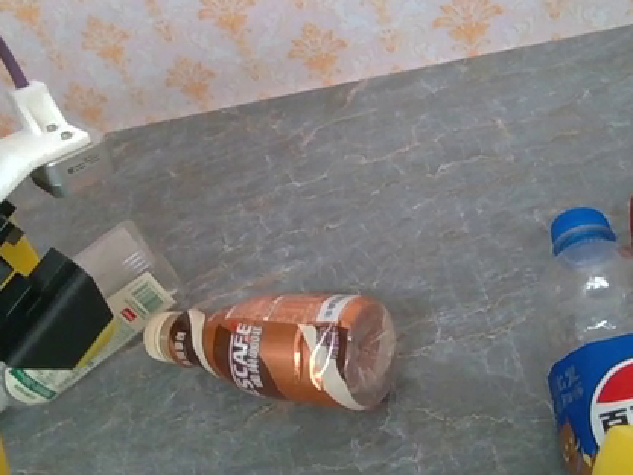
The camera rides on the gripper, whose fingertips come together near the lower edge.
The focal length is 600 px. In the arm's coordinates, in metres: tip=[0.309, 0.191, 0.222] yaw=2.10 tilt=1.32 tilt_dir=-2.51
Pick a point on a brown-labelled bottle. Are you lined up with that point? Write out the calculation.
Brown-labelled bottle: at (303, 347)
Going straight down, the gripper lands: below the image
Gap right in the image ≈ -0.054 m
Gap up in the image ≈ 0.138 m
Image right, in the arm's axes = (cos(yaw), sin(yaw)) = (cos(2.10), sin(2.10)) = (-0.505, 0.863)
Image up, in the arm's axes = (-sin(yaw), cos(yaw)) = (-0.863, -0.505)
Move = gap right × image right + gap up × image up = -0.054 × (-0.505, 0.863) + 0.138 × (-0.863, -0.505) = (-0.092, -0.116) m
New position = tip + move = (0.309, 0.191) + (-0.092, -0.116) = (0.217, 0.075) m
Length of the move = √((-0.092)² + (-0.116)²) = 0.148 m
Lined up (within 0.02 m)? 0.148 ≥ 0.02, so no
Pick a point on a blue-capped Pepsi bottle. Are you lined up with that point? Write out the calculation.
Blue-capped Pepsi bottle: at (621, 329)
Going straight down, the gripper lands: below the image
Gap right in the image ≈ 0.089 m
Gap up in the image ≈ 0.114 m
Image right, in the arm's axes = (cos(yaw), sin(yaw)) = (cos(2.10), sin(2.10)) = (-0.505, 0.863)
Image up, in the arm's axes = (-sin(yaw), cos(yaw)) = (-0.863, -0.505)
Move = gap right × image right + gap up × image up = 0.089 × (-0.505, 0.863) + 0.114 × (-0.863, -0.505) = (-0.143, 0.019) m
New position = tip + move = (0.309, 0.191) + (-0.143, 0.019) = (0.166, 0.210) m
Length of the move = √((-0.143)² + 0.019²) = 0.144 m
Lined up (within 0.02 m)? 0.144 ≥ 0.02, so no
